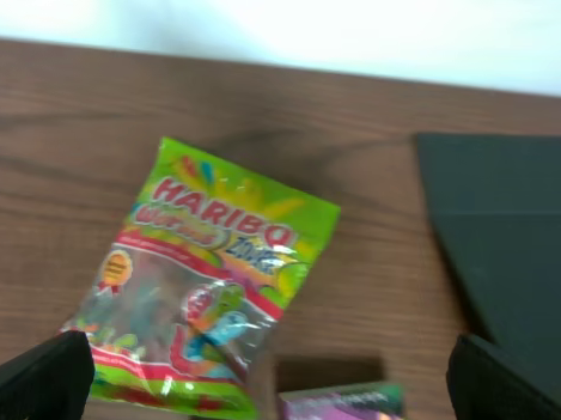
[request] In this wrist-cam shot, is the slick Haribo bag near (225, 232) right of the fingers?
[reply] nope
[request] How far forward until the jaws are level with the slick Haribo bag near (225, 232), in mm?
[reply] The slick Haribo bag near (225, 232) is 166 mm ahead.
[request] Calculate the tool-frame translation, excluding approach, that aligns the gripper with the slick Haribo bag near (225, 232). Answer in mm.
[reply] The alignment correction needed for the slick Haribo bag near (225, 232) in the gripper's own frame is 29 mm left and 57 mm down.
